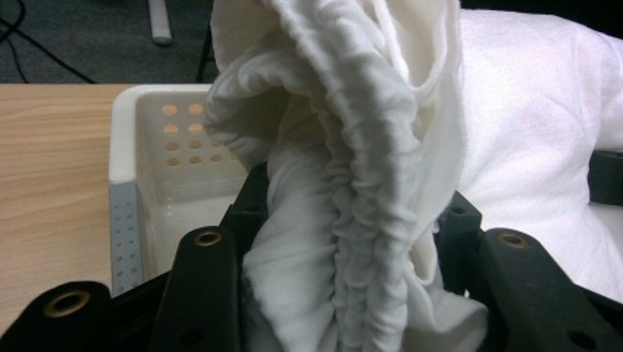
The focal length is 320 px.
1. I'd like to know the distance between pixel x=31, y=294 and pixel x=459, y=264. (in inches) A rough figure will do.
Straight line: 9 in.
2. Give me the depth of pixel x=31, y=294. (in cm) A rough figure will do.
It's 17 cm away.
